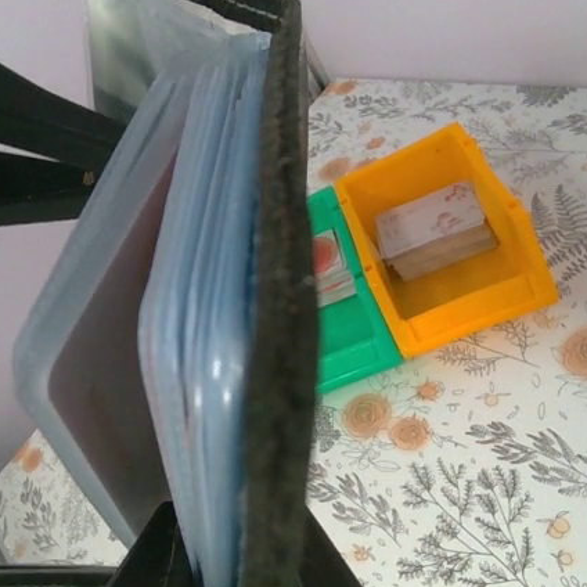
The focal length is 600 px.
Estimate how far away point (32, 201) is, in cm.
14.9
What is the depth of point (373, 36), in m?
0.705
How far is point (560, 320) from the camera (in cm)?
44.7
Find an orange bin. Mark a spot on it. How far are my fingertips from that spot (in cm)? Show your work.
Where the fingertips would meet: pixel (240, 532), depth ≈ 9.5 cm
Orange bin: pixel (483, 294), depth ≈ 44.4 cm
Ahead = object depth - fingertip depth = 44.4 - 9.5 = 34.9 cm
Right of the fingertips ≈ 18.9 cm
Down from the fingertips ≈ -5.4 cm
Straight-line distance = √(ahead² + right² + down²) = √(34.9² + 18.9² + (-5.4)²) = 40.1 cm
